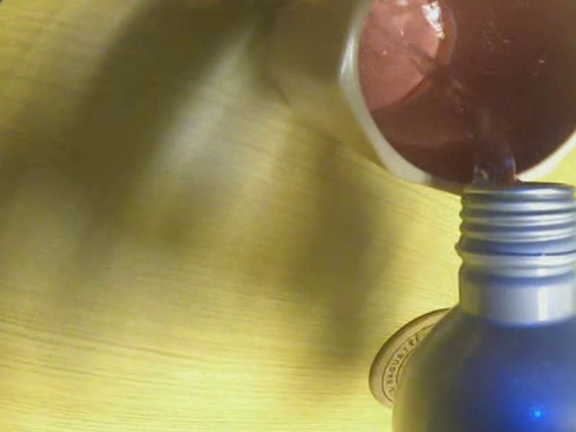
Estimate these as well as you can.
The silver bottle at (515, 398) is how far from the camera, in centimetres? Number only.
7.0
closer one? the spot at pixel (285, 386) / the round pale wooden table at (152, 276)
round pale wooden table at (152, 276)
i need the depth for the spot at pixel (306, 257)
Answer in centimetres. Number only.
26.9
For this image, determine the depth of the spot at pixel (172, 408). Answer in centimetres. Number only.
29.3
